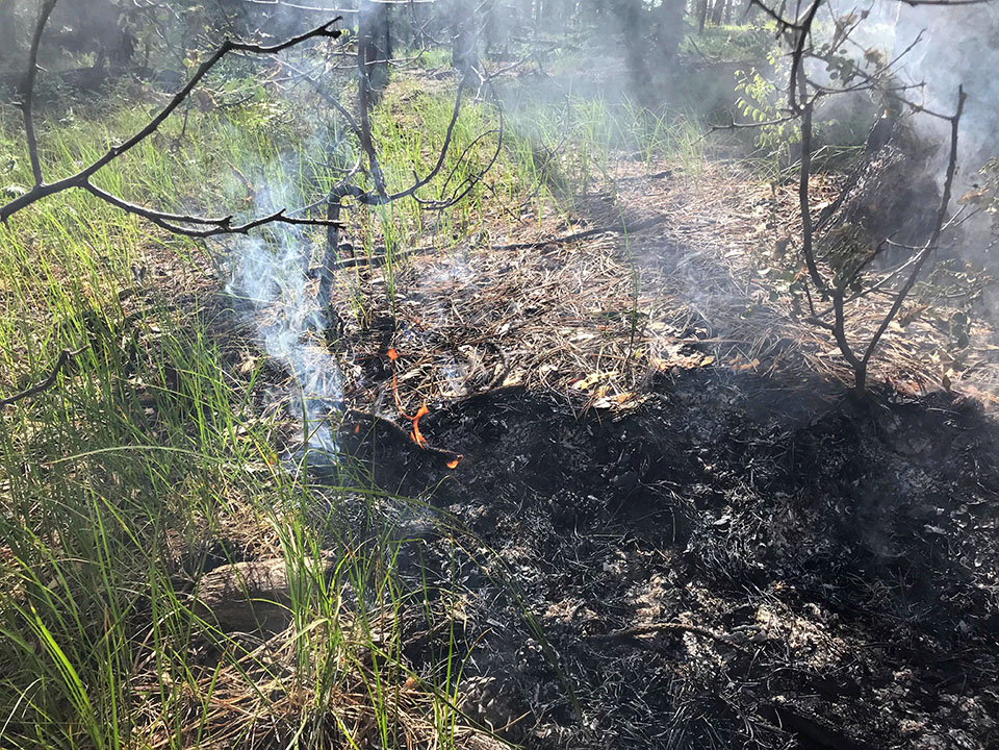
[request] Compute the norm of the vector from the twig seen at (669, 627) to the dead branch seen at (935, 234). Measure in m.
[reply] 0.95 m
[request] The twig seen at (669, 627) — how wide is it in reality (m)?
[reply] 0.01 m
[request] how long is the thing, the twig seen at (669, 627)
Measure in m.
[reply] 0.30 m
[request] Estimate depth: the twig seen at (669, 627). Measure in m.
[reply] 1.26 m
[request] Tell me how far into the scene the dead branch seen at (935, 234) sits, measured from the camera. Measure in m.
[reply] 1.38 m
